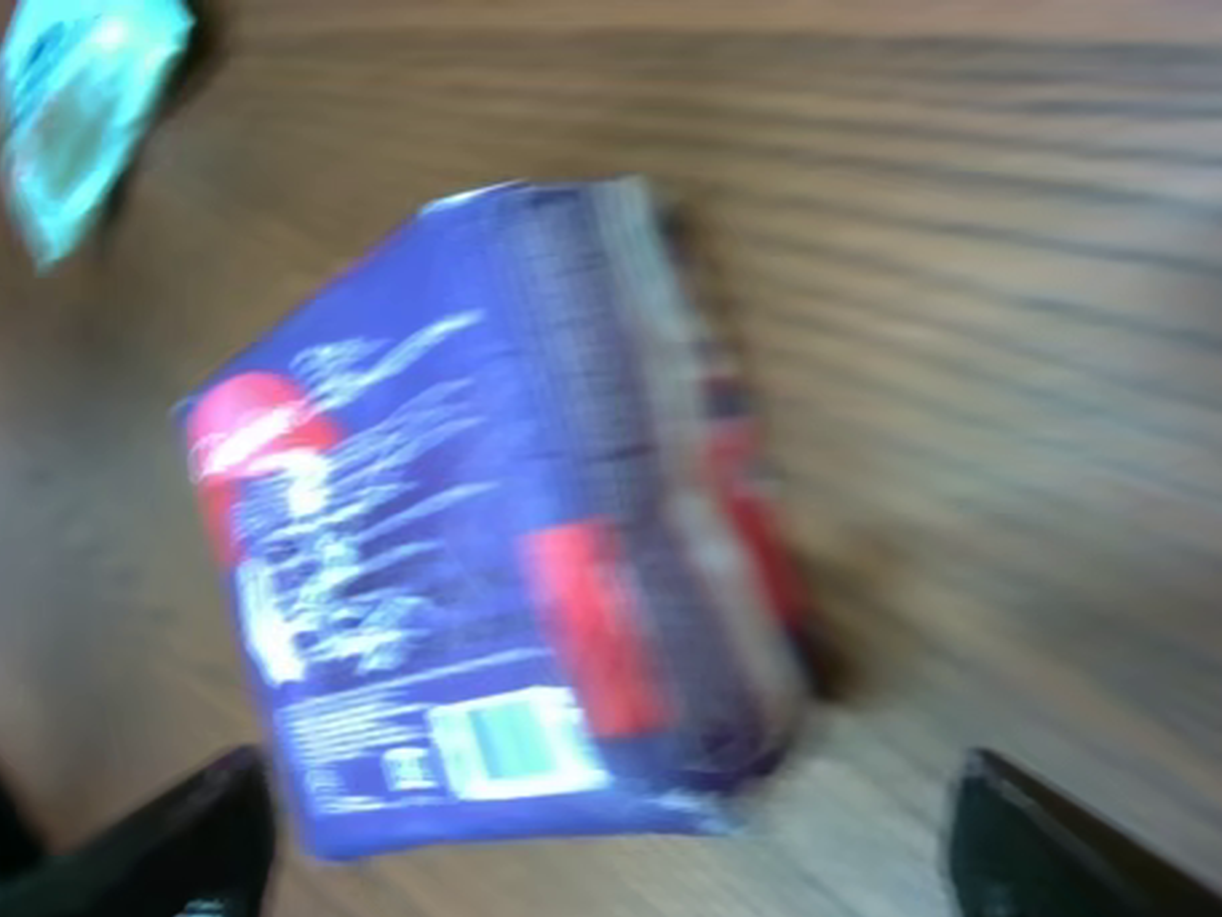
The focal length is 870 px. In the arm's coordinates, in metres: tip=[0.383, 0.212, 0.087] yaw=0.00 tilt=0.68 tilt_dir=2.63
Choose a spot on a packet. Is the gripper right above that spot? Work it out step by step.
Packet: at (469, 442)
Where the gripper would land: (888, 608)
Gap right in the picture ≈ -0.060 m
Gap up in the picture ≈ 0.034 m
Picture right, in the arm's axes = (cos(yaw), sin(yaw)) = (cos(0.00), sin(0.00)) = (1.000, 0.000)
Picture up, in the arm's axes = (-sin(yaw), cos(yaw)) = (0.000, 1.000)
Move = gap right × picture right + gap up × picture up = -0.060 × (1.000, 0.000) + 0.034 × (0.000, 1.000) = (-0.060, 0.034) m
New position = tip + move = (0.383, 0.212) + (-0.060, 0.034) = (0.323, 0.246) m
Length of the move = √((-0.060)² + 0.034²) = 0.069 m
Lined up (within 0.02 m)? 0.069 ≥ 0.02, so no
